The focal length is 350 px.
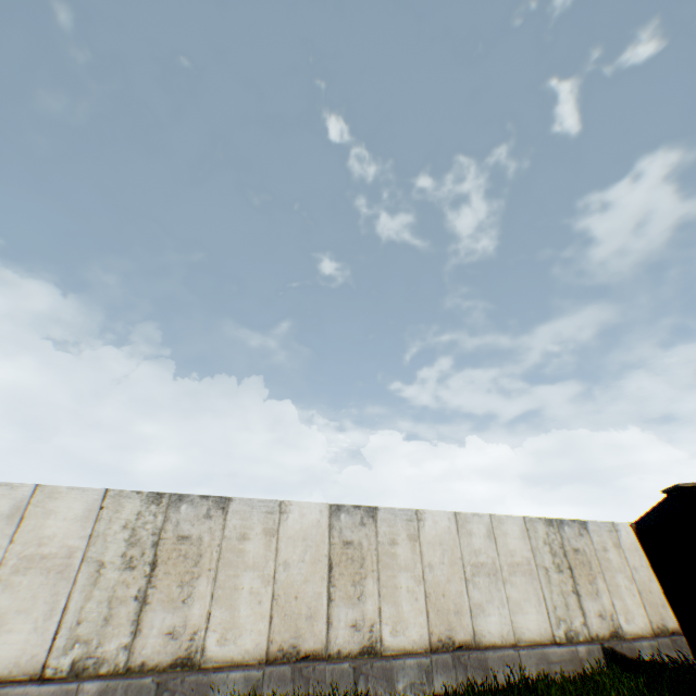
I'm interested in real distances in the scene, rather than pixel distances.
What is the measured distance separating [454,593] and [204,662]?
226 inches

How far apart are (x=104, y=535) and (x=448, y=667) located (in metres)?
7.89

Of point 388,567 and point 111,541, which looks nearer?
point 111,541

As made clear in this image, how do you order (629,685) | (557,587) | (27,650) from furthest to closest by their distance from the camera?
(557,587), (629,685), (27,650)

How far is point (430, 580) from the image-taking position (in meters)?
8.61

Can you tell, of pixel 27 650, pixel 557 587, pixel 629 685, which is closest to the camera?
pixel 27 650

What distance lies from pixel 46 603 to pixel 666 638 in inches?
608

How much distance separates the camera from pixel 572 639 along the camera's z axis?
9070 millimetres

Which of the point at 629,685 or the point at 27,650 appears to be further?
the point at 629,685

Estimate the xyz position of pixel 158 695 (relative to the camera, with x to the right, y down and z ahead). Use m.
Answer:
(-3.30, 6.03, 6.04)

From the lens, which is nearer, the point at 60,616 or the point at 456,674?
the point at 60,616

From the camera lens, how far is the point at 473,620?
848cm

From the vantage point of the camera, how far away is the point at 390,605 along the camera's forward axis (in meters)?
8.03

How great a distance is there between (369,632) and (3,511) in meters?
7.72

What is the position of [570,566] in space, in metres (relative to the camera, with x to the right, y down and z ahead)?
(6.50, 6.37, 10.16)

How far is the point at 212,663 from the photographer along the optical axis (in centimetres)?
651

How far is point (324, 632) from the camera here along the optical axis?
7.34m

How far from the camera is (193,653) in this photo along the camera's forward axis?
6492 mm

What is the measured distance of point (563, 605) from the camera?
9.48 metres

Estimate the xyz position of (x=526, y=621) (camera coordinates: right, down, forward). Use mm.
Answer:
(4578, 7000, 8906)

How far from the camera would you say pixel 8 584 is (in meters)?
6.13

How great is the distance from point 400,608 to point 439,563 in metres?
1.49

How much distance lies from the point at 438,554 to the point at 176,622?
6.10 m
